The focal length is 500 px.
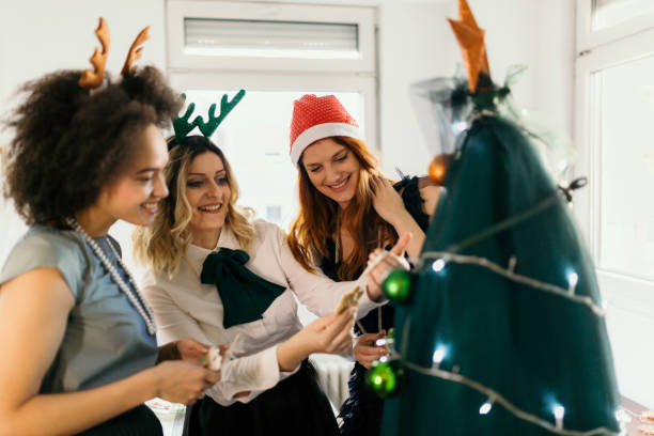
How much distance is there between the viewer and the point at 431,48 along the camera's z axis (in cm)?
326

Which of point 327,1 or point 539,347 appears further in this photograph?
point 327,1

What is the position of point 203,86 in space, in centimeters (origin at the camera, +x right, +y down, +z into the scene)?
(-76, -81, 308)

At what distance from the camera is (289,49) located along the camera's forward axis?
317 centimetres

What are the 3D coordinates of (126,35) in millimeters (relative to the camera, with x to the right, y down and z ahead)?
(-1157, -1053, 2895)

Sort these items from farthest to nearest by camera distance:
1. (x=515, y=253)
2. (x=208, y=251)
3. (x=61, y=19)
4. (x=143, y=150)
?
(x=61, y=19)
(x=208, y=251)
(x=143, y=150)
(x=515, y=253)

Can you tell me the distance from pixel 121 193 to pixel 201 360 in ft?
1.19

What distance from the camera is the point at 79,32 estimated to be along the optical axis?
2.85 meters

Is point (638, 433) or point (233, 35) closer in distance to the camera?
point (638, 433)

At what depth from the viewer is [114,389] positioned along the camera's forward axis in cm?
87

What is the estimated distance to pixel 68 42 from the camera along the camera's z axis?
2838 millimetres

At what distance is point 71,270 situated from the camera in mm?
867

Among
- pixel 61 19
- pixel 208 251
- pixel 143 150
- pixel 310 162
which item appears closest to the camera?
pixel 143 150

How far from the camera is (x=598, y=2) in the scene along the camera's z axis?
2.54 m

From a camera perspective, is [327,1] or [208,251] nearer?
[208,251]

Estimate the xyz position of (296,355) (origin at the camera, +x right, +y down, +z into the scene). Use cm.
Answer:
(-7, 31, 113)

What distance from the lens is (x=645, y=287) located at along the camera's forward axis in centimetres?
221

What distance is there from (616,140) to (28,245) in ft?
8.45

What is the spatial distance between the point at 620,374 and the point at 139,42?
2.49 meters

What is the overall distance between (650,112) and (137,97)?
7.28 feet

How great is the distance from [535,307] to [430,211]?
0.82 m

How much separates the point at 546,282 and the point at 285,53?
2.71 metres

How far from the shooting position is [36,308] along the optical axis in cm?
80
